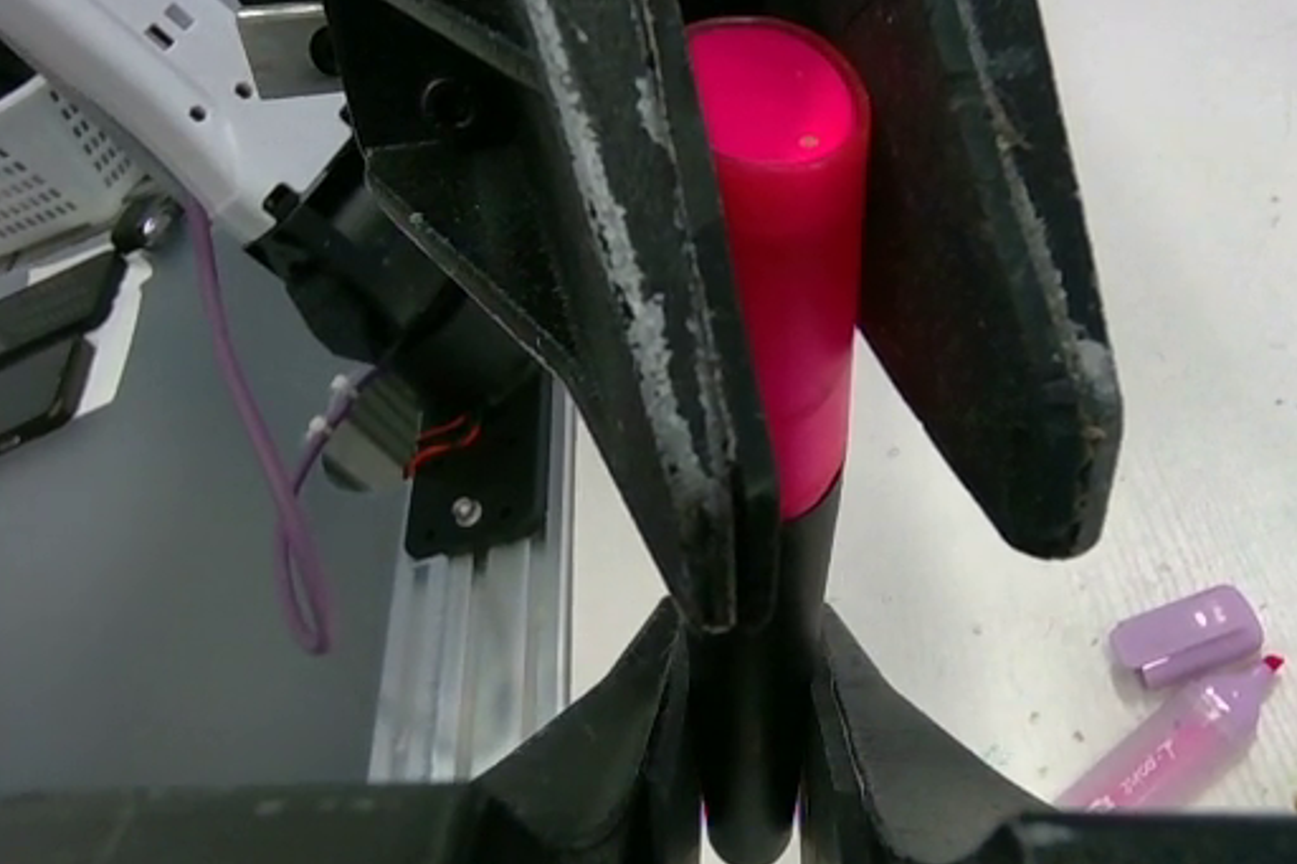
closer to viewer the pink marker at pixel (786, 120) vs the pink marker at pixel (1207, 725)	The pink marker at pixel (786, 120).
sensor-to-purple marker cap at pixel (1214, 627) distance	30.8 cm.
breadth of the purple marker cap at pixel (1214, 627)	2.2 cm.
